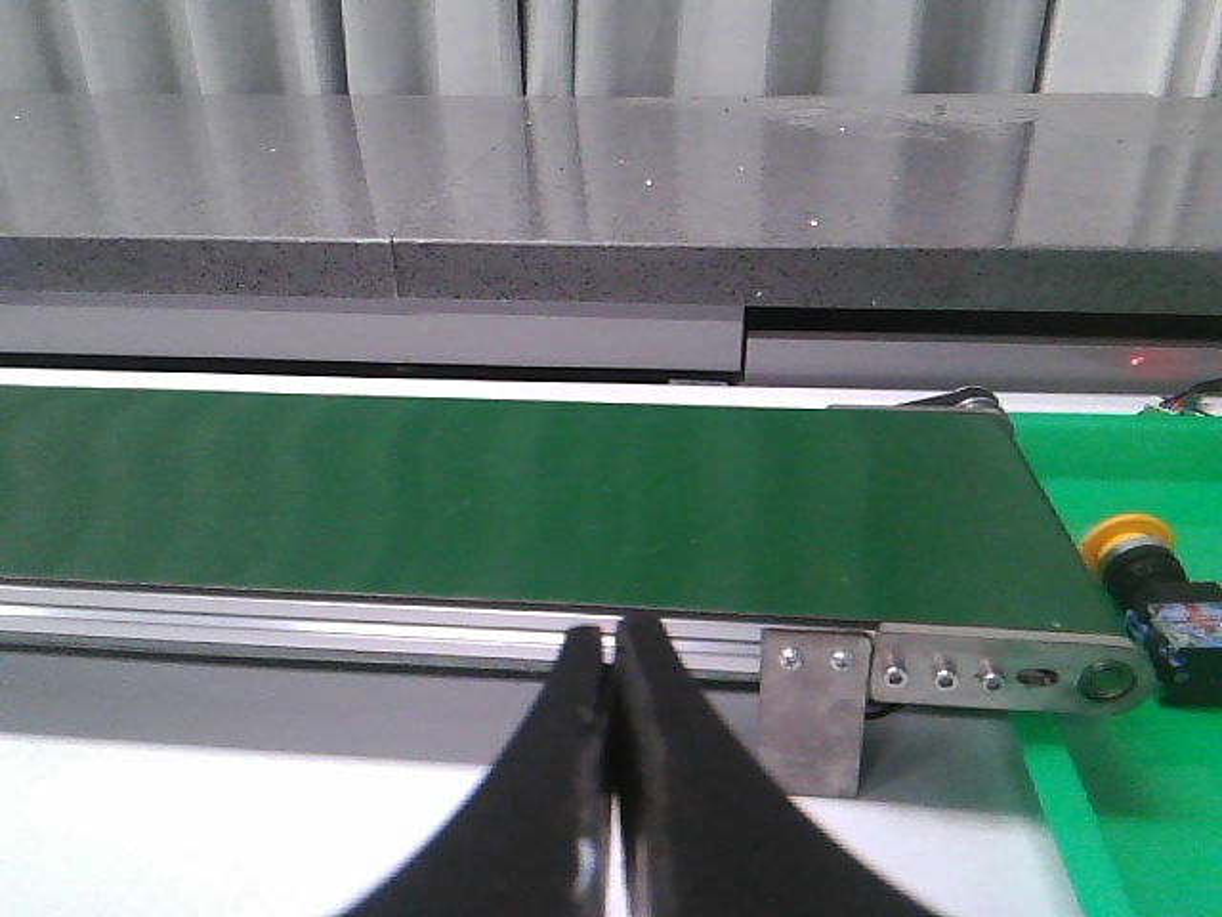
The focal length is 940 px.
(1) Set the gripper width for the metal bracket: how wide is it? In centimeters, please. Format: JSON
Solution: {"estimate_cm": 3.3}
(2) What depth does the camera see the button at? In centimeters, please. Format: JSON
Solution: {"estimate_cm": 36.9}
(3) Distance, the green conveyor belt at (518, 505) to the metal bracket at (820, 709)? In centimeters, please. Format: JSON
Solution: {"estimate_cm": 13.0}
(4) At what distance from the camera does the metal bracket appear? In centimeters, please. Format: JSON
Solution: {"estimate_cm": 30.2}
